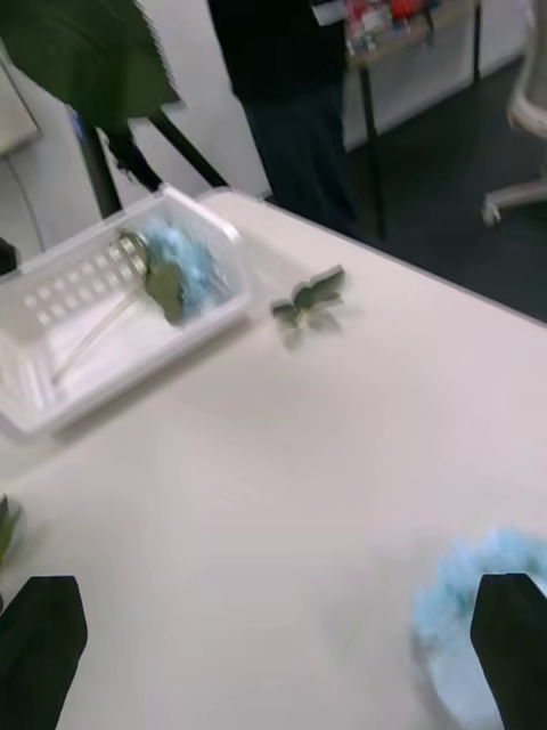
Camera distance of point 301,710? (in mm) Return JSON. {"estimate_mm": 307}
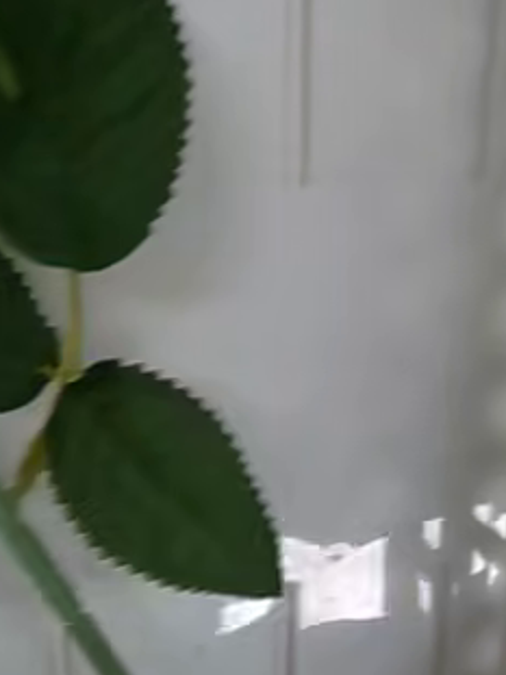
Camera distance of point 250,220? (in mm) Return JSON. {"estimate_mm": 196}
